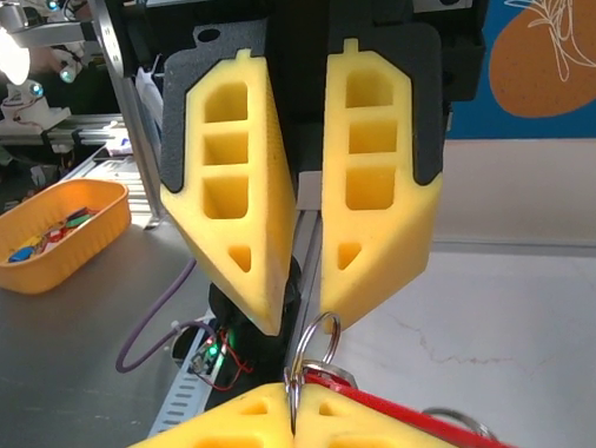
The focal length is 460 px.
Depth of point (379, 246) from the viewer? Close to 95 mm.
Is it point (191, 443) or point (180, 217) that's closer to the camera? I'd say point (191, 443).
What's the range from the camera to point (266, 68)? It's about 115 mm away.
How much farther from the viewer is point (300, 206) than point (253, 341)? The gap is 297 mm.
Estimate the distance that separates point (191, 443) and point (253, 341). They're about 435 mm apart.
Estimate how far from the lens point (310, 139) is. It's roughly 157 mm from the lens.
